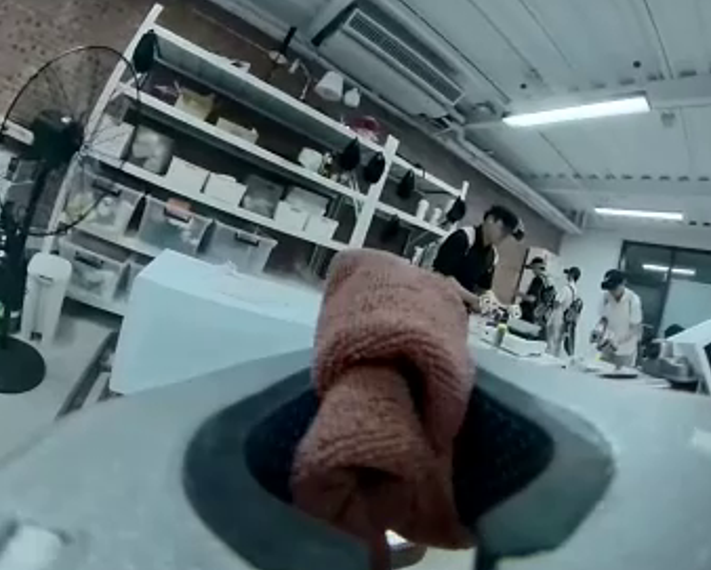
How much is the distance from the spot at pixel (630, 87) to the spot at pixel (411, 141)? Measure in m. 2.26 m
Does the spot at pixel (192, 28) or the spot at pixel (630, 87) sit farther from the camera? The spot at pixel (192, 28) lies farther out.
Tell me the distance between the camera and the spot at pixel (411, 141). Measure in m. Depth: 3.24 m.
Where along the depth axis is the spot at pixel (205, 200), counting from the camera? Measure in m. Roughly 1.93 m from the viewpoint.
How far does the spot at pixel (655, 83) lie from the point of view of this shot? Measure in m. I'd estimate 1.41 m.
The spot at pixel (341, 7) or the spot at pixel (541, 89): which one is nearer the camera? I'd say the spot at pixel (341, 7).
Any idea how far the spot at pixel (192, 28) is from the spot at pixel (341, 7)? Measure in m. Roughly 1.28 m in a straight line.
